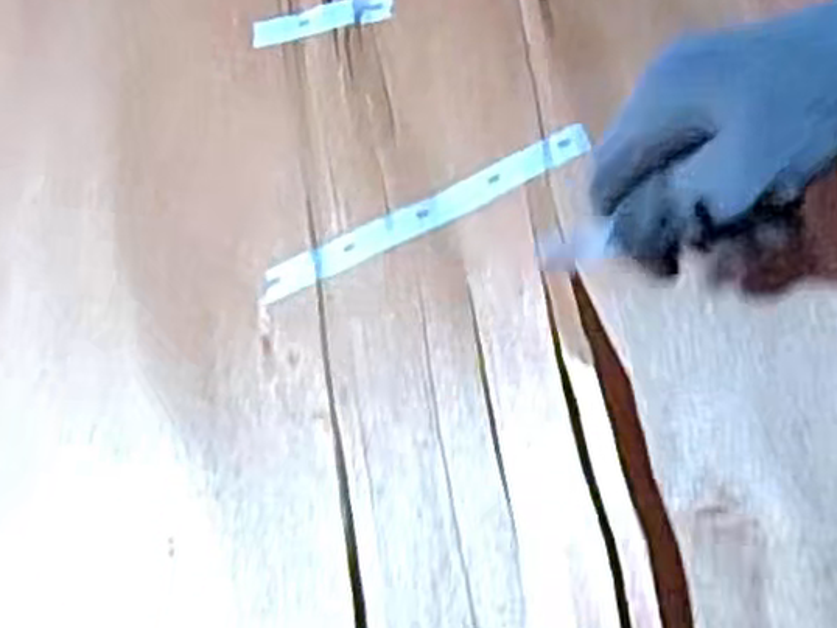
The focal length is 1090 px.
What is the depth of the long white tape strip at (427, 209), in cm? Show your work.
Endpoints: (260, 294), (589, 138)
True span ~ 15.0 cm
Span in the image = sqrt((589 - 260)**2 + (294 - 138)**2) = 364 px
Depth = focal length * true span / span in the image = 1090 * 15.0 / 364 = 44.9 cm
